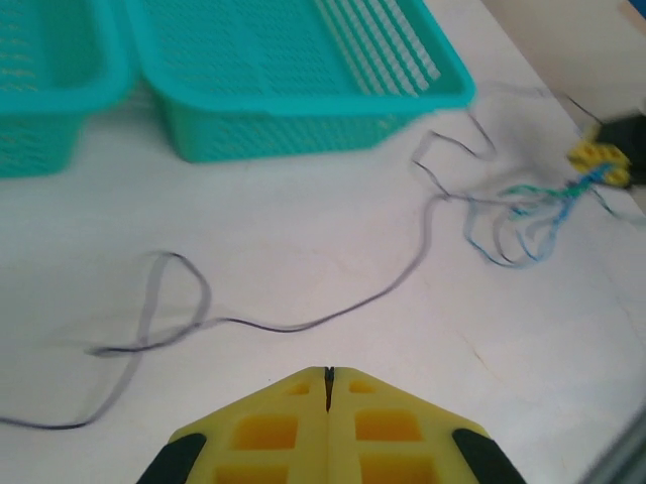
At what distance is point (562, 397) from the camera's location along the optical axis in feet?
1.16

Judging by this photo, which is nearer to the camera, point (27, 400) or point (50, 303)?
point (27, 400)

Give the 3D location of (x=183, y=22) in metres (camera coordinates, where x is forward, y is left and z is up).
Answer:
(0.370, 0.132, 0.206)

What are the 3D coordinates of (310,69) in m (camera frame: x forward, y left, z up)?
(0.413, 0.014, 0.180)

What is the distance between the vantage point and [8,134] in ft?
0.65

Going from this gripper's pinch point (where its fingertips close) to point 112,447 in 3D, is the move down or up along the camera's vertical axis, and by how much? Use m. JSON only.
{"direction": "down", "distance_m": 0.076}

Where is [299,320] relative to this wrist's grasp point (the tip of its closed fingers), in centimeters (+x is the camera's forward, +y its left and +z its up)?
(19.3, 1.9, -2.2)

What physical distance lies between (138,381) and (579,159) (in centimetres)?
45.2

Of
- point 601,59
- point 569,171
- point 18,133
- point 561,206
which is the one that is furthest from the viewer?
point 601,59

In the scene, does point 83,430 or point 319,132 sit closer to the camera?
point 83,430

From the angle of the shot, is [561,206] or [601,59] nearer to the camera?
[561,206]

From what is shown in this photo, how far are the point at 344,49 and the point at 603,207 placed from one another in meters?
0.41

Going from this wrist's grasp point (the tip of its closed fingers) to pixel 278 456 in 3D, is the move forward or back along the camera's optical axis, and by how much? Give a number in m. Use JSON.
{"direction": "back", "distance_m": 0.034}

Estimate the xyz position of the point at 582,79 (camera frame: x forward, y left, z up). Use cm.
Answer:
(65.6, -43.3, 27.1)

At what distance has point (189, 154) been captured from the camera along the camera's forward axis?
29.1 centimetres

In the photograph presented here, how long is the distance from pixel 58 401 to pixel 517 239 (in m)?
0.42

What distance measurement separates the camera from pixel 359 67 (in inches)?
16.04

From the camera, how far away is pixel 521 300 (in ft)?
1.27

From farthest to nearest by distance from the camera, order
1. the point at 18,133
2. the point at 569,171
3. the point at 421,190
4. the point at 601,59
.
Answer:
the point at 601,59 → the point at 569,171 → the point at 421,190 → the point at 18,133

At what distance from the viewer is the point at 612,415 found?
36.7cm

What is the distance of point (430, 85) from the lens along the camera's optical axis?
34.9 cm

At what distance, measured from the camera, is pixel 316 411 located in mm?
71

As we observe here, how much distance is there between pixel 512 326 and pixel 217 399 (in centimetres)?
27.2

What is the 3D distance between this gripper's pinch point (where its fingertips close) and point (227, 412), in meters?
0.03

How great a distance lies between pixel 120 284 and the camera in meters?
0.25

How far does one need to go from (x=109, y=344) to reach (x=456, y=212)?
33.0cm

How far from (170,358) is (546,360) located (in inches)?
12.89
